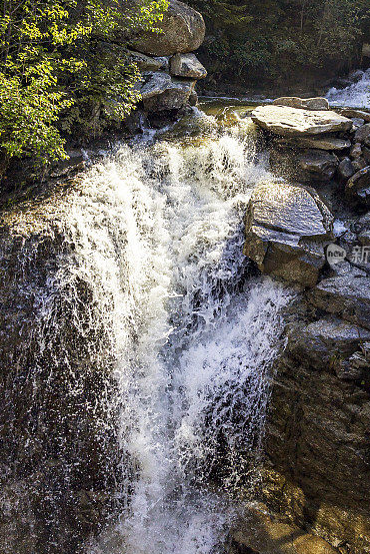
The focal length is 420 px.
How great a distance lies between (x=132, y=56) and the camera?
846cm

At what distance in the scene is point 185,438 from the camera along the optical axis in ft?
19.4

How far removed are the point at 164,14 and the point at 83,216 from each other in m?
5.24

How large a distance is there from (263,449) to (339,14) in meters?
13.1

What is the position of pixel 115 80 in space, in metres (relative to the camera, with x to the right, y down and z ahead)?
(-1.23, -3.51, 7.48)

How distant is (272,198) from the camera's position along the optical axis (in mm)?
6578

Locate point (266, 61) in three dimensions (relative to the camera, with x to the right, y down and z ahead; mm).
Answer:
(2547, -6762, 12777)

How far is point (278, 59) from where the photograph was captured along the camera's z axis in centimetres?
1313

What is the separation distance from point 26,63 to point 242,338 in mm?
5357

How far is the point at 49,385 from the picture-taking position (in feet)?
18.8

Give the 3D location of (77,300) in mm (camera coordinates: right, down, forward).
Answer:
(-1434, 312, 5875)

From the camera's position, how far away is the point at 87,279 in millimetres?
5956

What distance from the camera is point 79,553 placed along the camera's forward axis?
5.68 metres

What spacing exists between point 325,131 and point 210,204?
2540 mm

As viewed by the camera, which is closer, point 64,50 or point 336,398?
point 336,398

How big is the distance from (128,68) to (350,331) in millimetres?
6097

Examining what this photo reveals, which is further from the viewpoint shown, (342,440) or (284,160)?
(284,160)

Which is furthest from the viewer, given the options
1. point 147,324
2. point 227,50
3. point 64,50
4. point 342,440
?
point 227,50

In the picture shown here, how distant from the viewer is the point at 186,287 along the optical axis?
21.1ft

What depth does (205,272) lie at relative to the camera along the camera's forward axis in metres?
6.45

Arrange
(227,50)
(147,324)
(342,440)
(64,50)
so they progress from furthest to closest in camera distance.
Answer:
(227,50) → (64,50) → (147,324) → (342,440)

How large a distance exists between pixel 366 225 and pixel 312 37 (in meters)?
9.70

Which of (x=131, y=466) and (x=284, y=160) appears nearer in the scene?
(x=131, y=466)
